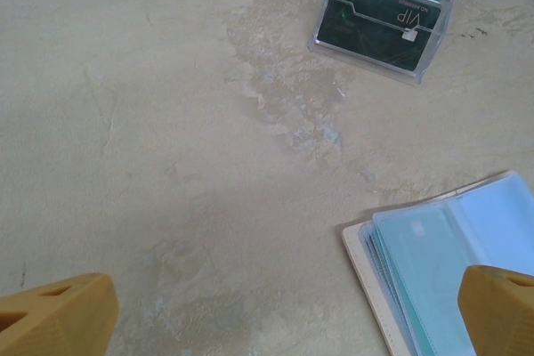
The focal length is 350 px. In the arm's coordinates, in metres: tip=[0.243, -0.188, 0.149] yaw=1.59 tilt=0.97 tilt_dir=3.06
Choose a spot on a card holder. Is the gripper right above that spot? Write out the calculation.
Card holder: at (463, 258)
Spot straight below the gripper: (252, 320)
Offset right in the image ~ 0.141 m
Offset up in the image ~ 0.039 m
Image right, in the arm's axes = (cos(yaw), sin(yaw)) = (cos(1.59), sin(1.59)) = (-0.019, 1.000)
Image up, in the arm's axes = (-sin(yaw), cos(yaw)) = (-1.000, -0.019)
Move = offset right * image right + offset up * image up = 0.141 * (-0.019, 1.000) + 0.039 * (-1.000, -0.019) = (-0.042, 0.140) m
Target = tip + move = (0.243, -0.188) + (-0.042, 0.140) = (0.201, -0.048) m
Distance to move = sqrt((-0.042)**2 + 0.140**2) = 0.146 m
Lined up (within 0.02 m)? 0.146 >= 0.02, so no
